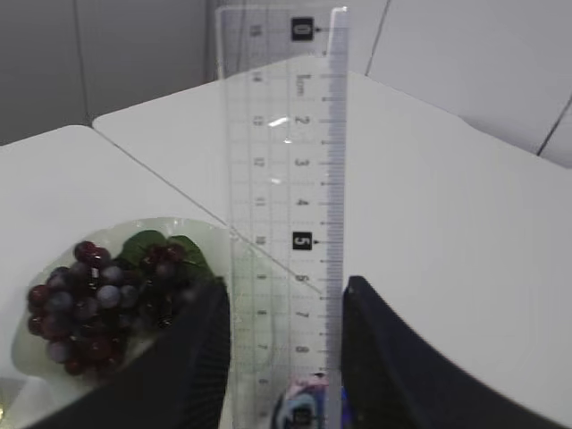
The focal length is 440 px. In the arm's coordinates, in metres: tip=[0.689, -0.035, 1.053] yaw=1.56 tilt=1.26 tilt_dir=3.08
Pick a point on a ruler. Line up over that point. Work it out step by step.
Ruler: pixel (284, 206)
Where the gripper would land: (283, 289)
Offset right in the picture ≈ -0.004 m
Offset up in the picture ≈ 0.008 m
Picture right, in the arm's axes = (cos(yaw), sin(yaw)) = (cos(1.56), sin(1.56)) = (0.011, 1.000)
Picture up, in the arm's axes = (-sin(yaw), cos(yaw)) = (-1.000, 0.011)
Move = offset right × picture right + offset up × picture up = -0.004 × (0.011, 1.000) + 0.008 × (-1.000, 0.011) = (-0.008, -0.004) m
New position = tip + move = (0.689, -0.035) + (-0.008, -0.004) = (0.681, -0.039) m
Distance to move = √((-0.008)² + (-0.004)²) = 0.009 m
Lined up to begin with (within 0.02 m)? 0.009 < 0.02, so yes
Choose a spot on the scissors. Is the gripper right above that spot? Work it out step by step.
Scissors: pixel (299, 403)
Where the gripper would land: (283, 289)
Offset right in the picture ≈ 0.007 m
Offset up in the picture ≈ -0.021 m
Picture right, in the arm's axes = (cos(yaw), sin(yaw)) = (cos(1.56), sin(1.56)) = (0.011, 1.000)
Picture up, in the arm's axes = (-sin(yaw), cos(yaw)) = (-1.000, 0.011)
Move = offset right × picture right + offset up × picture up = 0.007 × (0.011, 1.000) + (-0.021) × (-1.000, 0.011) = (0.021, 0.007) m
New position = tip + move = (0.689, -0.035) + (0.021, 0.007) = (0.710, -0.028) m
Distance to move = √(0.021² + 0.007²) = 0.022 m
Lined up (within 0.02 m)? 0.022 ≥ 0.02, so no
